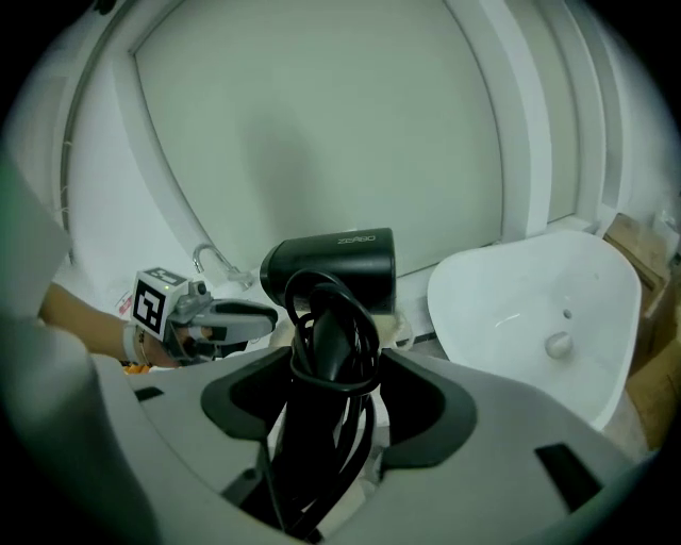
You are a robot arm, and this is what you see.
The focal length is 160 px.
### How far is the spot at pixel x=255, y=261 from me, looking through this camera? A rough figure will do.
Approx. 81 cm

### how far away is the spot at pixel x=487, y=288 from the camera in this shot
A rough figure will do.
Approx. 50 cm

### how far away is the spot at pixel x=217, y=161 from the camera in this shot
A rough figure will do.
Approx. 52 cm

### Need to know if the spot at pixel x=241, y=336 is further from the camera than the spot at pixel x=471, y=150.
No

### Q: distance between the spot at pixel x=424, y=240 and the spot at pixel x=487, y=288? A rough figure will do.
Approx. 36 cm

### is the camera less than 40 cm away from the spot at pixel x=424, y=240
No

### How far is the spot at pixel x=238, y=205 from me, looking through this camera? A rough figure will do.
Approx. 64 cm

